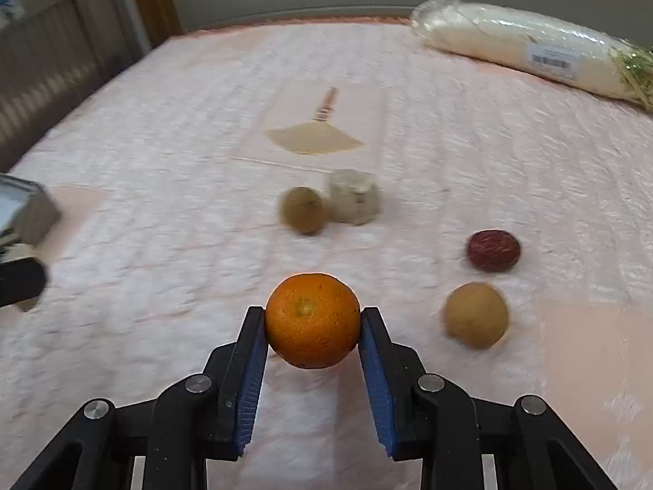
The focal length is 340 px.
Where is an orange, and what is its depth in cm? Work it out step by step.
Pixel: (311, 309)
Edges: (265, 320), (360, 320)
Apparent size = 360 - 265 = 95 px
Real size: about 3.2 cm
Distance = focal length * real size / apparent size = 340 * 3.2 / 95 = 11.5 cm
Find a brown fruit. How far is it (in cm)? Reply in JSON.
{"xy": [476, 312], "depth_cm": 11.8}
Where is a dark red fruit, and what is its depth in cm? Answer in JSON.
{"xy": [494, 251], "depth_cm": 14.3}
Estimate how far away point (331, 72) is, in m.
0.325
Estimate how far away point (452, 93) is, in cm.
27.0
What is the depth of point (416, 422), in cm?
6.7
